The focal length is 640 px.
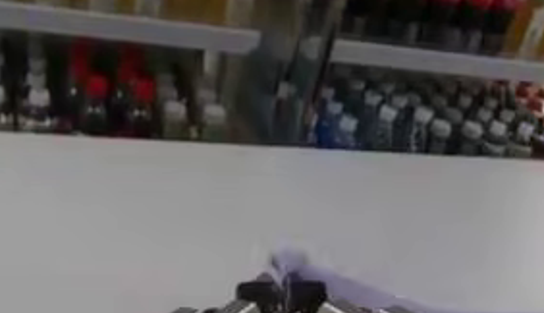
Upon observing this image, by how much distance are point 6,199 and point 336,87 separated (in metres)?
1.01

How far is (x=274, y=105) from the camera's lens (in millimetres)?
1015

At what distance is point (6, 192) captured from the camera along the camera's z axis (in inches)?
15.06

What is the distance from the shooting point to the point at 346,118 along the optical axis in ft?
3.93

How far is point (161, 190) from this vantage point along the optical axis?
0.43m

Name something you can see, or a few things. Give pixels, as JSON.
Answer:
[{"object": "pale purple cloth", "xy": [290, 279]}]

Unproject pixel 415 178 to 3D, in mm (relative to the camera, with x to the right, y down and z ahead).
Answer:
(119, 18, 538)

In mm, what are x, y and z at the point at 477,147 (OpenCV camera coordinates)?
(421, -19, 1329)

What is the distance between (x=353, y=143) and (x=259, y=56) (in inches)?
11.14

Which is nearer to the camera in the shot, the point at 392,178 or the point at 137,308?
the point at 137,308

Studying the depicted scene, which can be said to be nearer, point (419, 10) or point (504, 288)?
point (504, 288)

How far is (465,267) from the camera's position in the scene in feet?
1.44

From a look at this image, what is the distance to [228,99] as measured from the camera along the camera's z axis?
117.7cm

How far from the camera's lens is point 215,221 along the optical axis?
1.353 ft

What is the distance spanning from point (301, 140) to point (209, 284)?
70.7 cm

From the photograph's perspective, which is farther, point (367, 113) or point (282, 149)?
point (367, 113)

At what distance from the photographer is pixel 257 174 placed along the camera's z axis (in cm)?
47.8

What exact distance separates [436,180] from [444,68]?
70.1 centimetres
